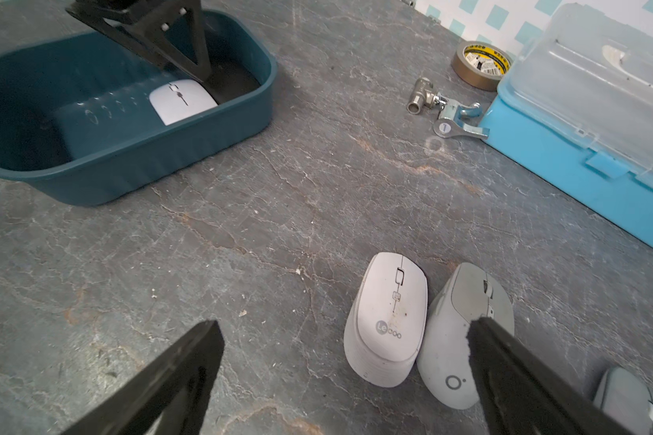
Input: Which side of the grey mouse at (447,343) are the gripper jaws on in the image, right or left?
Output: Left.
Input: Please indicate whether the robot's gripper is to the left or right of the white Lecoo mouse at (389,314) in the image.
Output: Left.
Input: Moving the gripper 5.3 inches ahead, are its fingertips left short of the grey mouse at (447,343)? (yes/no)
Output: No.
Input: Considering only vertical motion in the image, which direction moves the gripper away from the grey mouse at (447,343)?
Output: Up.
